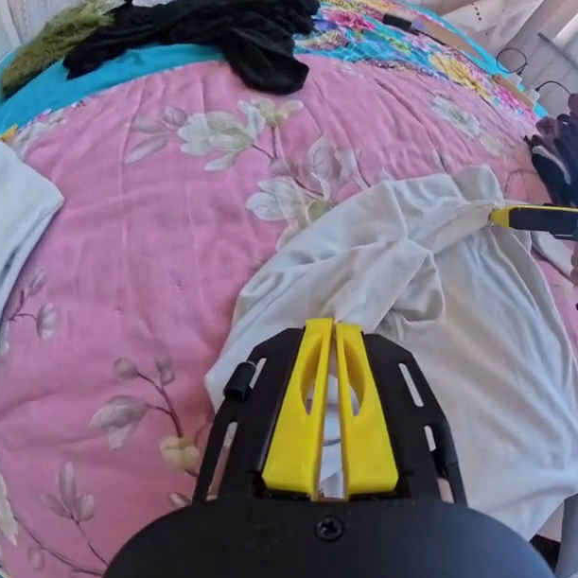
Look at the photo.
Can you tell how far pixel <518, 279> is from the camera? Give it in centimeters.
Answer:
27.3 cm
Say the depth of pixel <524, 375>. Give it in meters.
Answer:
0.220 m
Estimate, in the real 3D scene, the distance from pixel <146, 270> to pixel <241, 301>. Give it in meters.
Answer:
0.089 m
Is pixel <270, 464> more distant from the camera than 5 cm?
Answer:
yes
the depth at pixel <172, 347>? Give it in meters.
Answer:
0.194 m
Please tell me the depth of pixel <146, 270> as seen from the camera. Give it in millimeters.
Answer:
213 mm
